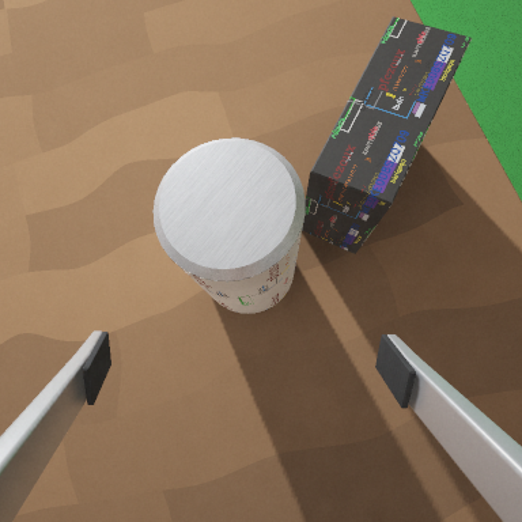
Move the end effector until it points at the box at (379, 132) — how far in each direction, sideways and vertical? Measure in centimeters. 7.2 centimetres right, 8.2 centimetres up
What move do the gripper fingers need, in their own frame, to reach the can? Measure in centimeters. 0.5 centimetres left, 4.9 centimetres up, 1.9 centimetres forward
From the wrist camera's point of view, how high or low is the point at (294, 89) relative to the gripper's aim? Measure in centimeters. 11.3 centimetres up
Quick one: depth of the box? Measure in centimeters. Approx. 18.7 centimetres
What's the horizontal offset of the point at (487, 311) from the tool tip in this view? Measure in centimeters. 16.4 centimetres right
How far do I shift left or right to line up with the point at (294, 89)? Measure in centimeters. 5.2 centimetres right
